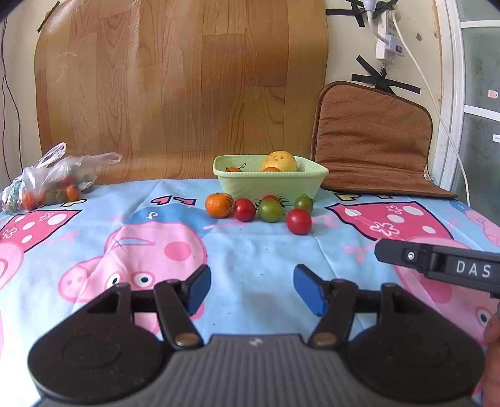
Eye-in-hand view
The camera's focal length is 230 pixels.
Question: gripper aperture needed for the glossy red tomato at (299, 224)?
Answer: 1.2in.

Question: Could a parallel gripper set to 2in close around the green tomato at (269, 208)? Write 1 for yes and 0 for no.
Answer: 1

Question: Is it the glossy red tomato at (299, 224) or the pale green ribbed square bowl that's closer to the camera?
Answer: The glossy red tomato.

